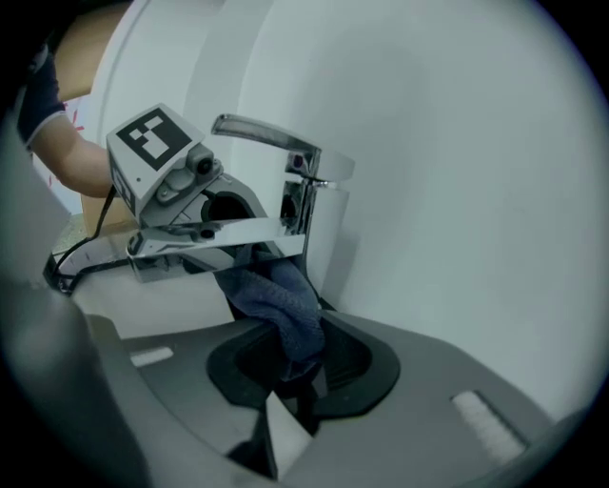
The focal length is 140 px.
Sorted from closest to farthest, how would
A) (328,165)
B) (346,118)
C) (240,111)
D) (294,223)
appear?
(328,165) → (294,223) → (346,118) → (240,111)

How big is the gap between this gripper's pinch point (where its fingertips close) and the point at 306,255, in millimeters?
42

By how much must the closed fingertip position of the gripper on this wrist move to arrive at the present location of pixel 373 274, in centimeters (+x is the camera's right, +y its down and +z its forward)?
(8.3, -1.5, 4.5)

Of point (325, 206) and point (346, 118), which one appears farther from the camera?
point (346, 118)

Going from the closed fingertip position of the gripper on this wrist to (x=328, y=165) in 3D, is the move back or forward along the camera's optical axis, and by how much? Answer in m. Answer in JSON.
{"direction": "back", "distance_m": 0.019}

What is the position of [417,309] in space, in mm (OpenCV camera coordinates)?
(114, 70, 117)

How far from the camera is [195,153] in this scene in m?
0.104

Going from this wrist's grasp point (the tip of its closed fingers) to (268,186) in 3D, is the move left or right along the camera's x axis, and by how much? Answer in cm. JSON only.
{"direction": "left", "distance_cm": 7.4}

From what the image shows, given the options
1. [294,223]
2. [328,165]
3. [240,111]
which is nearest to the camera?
[328,165]

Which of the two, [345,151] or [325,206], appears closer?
[325,206]

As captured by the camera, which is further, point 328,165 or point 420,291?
point 420,291

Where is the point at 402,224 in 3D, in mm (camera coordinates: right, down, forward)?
(93, -15, 122)

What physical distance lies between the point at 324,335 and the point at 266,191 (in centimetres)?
29.6

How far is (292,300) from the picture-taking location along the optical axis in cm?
9.1

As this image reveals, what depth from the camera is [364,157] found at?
0.138 meters

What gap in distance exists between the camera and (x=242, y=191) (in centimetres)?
16.0

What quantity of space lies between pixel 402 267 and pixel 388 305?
48 mm

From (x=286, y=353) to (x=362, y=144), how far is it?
0.676 feet

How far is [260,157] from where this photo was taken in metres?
0.307

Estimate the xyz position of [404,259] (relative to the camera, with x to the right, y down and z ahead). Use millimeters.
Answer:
(97, 19, 125)

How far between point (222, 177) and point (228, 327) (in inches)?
6.21

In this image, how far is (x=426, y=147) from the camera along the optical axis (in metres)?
0.091

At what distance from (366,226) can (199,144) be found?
0.197m

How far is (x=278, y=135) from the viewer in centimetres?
6.8

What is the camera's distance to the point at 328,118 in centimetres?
15.8

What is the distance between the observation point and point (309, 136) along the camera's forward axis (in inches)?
7.42
